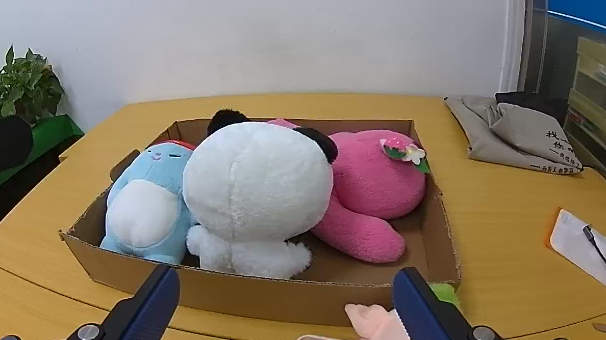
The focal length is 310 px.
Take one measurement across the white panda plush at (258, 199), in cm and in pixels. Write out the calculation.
Physical span ≈ 15.0 cm
Edges: (182, 181), (323, 215)
Span in pixels = √((323 − 182)² + (215 − 181)²) = 145 px
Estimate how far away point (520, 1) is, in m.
0.646
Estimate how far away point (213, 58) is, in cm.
92.5
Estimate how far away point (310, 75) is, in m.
0.919
